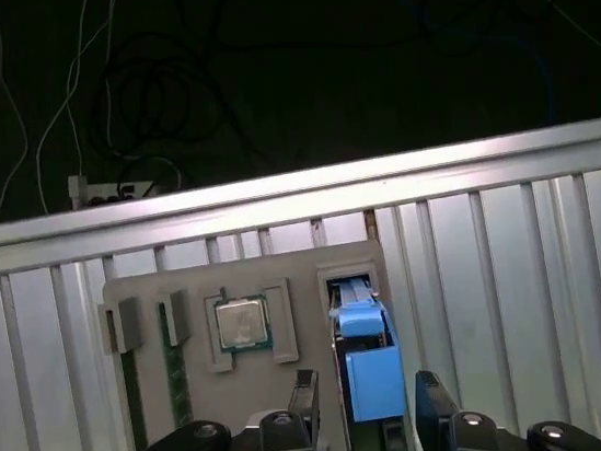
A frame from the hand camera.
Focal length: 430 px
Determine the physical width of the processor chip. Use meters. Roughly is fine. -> about 0.03 meters
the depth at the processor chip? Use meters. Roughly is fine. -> about 0.30 meters
